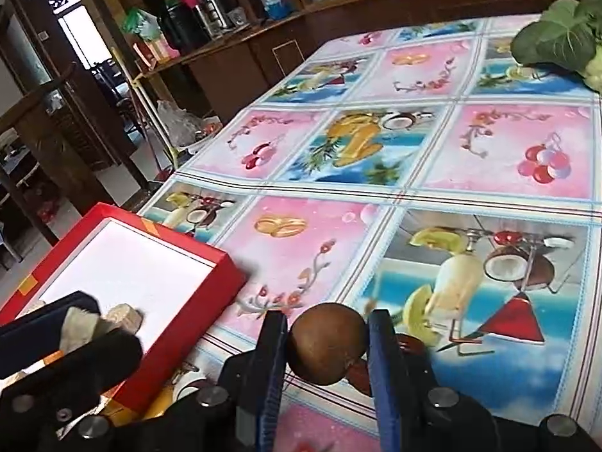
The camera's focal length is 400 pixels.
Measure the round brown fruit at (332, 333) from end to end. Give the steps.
Actual span ≈ 2.6 cm
Opposite edges: (296, 374), (353, 310)
Span in the image = √((353 − 296)² + (374 − 310)²) = 86 px
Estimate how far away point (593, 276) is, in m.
0.17
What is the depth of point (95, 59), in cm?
364.4
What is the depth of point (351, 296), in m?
0.24
